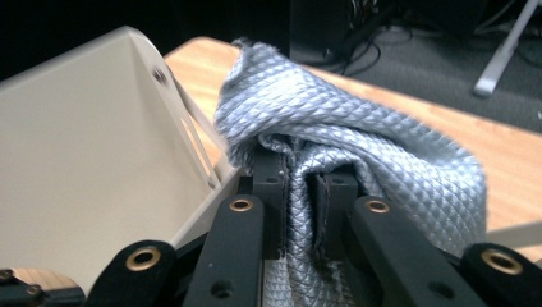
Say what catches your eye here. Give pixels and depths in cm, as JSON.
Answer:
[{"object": "grey cloth", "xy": [358, 147], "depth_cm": 8.3}]

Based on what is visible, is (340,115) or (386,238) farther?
(340,115)

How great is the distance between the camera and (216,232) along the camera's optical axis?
0.204 feet

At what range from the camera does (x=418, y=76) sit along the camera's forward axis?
1.315 meters

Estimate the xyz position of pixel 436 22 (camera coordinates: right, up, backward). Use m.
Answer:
(0.814, 0.642, -1.351)

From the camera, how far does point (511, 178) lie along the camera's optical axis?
240 mm

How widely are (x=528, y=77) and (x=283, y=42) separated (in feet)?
3.589

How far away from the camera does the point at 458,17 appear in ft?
4.020

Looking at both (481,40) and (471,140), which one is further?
(481,40)

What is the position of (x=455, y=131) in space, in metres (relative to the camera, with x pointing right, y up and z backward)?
(0.190, 0.023, -0.283)

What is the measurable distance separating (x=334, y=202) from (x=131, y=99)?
14.7cm

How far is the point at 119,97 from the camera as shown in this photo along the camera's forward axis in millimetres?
167

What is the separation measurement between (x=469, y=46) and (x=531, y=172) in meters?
1.519

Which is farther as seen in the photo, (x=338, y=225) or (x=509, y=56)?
(x=509, y=56)

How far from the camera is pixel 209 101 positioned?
37.1 cm

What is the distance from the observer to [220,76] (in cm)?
40.8

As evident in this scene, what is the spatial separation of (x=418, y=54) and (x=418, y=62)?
72 millimetres

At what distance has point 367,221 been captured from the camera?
6.5 cm
